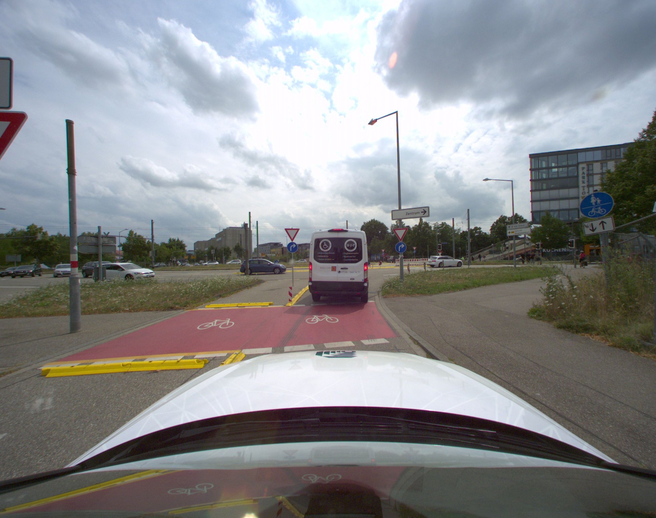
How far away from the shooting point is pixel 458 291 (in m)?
10.6

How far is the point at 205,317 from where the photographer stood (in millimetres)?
6496

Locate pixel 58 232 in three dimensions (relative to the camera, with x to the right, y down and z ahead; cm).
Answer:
(-6530, -580, 5849)

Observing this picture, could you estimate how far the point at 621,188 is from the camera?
22.9m

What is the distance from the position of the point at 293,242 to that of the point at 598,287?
11.7 metres

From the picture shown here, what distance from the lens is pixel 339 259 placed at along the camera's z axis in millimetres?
7816

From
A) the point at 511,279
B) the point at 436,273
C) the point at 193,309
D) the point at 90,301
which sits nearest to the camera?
the point at 193,309

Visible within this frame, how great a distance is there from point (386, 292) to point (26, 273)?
4461 cm

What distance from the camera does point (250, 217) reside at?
39246 millimetres

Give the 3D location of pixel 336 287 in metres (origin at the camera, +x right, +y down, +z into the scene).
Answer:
(0.13, 0.92, 7.71)

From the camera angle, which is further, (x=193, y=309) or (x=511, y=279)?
(x=511, y=279)

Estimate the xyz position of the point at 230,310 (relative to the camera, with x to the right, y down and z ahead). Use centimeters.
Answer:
(-300, 154, 722)

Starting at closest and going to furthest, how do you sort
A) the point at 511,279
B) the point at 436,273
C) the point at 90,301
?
the point at 90,301 → the point at 511,279 → the point at 436,273

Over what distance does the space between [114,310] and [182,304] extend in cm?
189

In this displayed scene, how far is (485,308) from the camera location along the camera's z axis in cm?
675

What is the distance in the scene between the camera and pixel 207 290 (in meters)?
9.95

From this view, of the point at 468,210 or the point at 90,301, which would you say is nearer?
the point at 90,301

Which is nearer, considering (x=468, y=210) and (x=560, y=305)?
(x=560, y=305)

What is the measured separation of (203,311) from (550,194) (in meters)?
88.3

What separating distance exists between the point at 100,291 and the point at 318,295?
11106 mm

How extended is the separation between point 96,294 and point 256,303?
7.93 m

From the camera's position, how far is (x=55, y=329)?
5616mm

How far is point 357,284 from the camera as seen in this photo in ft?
25.4
